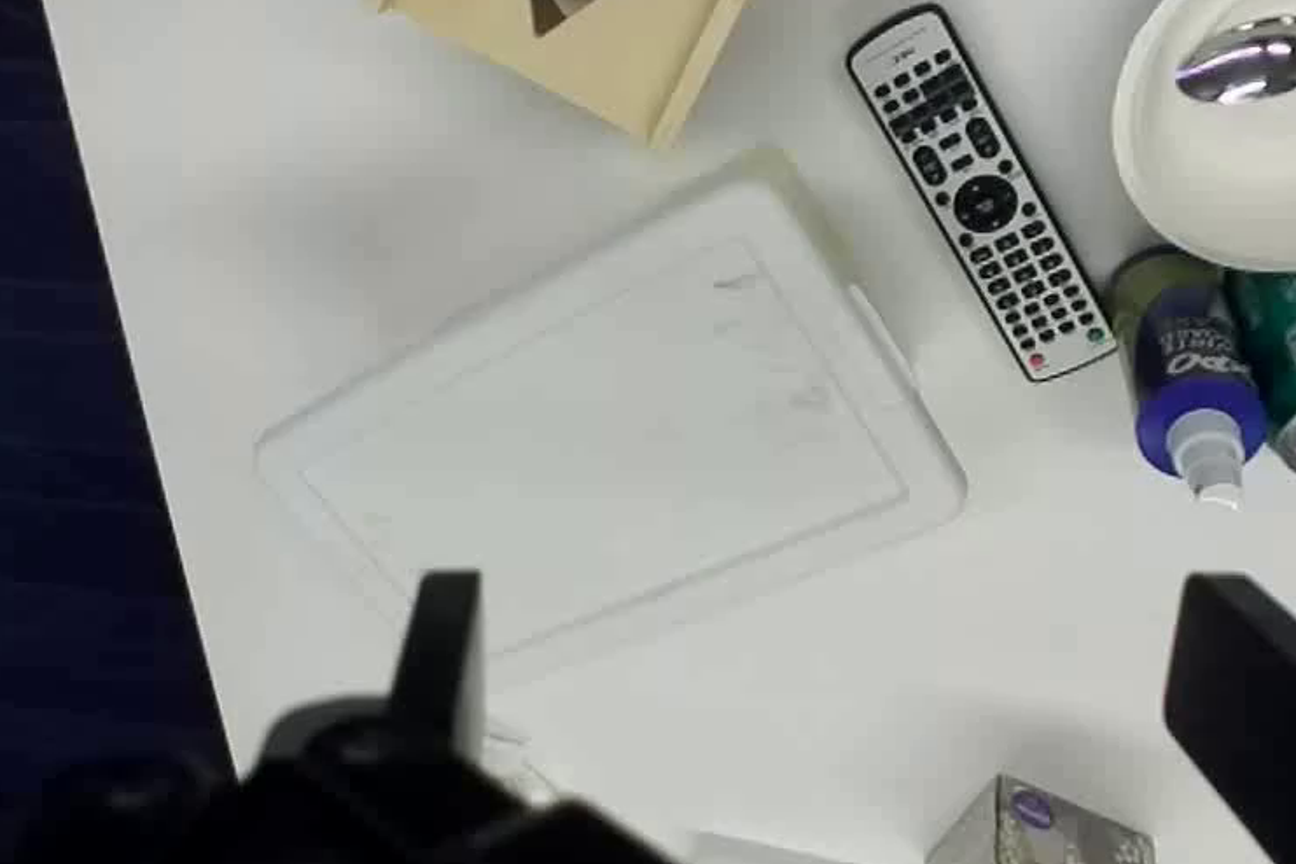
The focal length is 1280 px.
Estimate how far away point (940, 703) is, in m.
0.829
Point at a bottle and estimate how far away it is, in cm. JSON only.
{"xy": [1198, 406], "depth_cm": 52.7}
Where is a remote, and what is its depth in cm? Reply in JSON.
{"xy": [912, 70], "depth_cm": 59.9}
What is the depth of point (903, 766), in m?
0.867
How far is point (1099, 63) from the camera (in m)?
0.597
